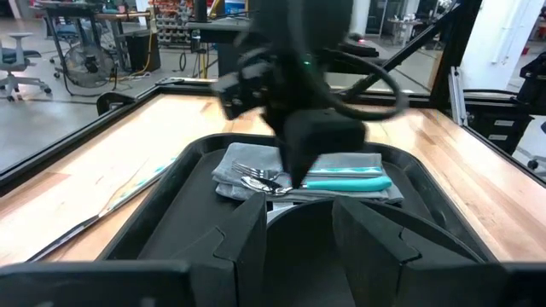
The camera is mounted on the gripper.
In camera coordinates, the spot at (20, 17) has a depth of four hundred three centimetres.
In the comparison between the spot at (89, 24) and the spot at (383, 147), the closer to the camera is the spot at (383, 147).
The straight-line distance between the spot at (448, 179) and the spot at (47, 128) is two hundred ninety-three centimetres.
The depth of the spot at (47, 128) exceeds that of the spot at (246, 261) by two hundred twenty-six centimetres.
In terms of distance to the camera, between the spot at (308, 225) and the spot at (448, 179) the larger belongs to the spot at (448, 179).
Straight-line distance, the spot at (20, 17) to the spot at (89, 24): one hundred sixty-five centimetres.
